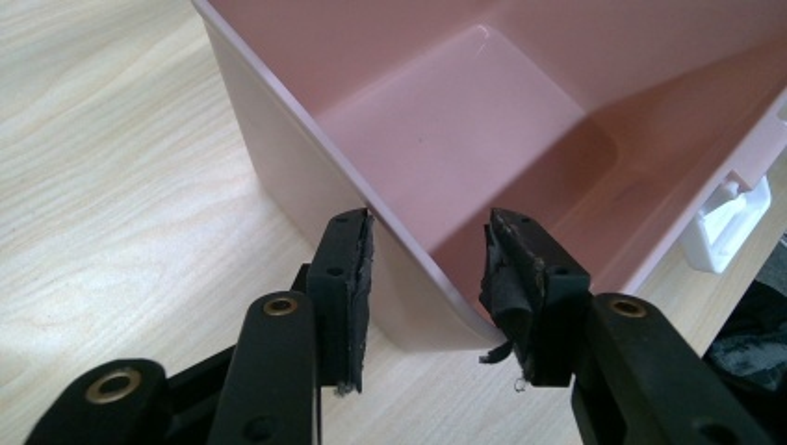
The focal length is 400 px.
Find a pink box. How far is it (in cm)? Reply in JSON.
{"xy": [574, 112], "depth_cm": 28.1}
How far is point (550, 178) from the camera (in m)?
0.258
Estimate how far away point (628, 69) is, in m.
0.245
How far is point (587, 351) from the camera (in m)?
0.070
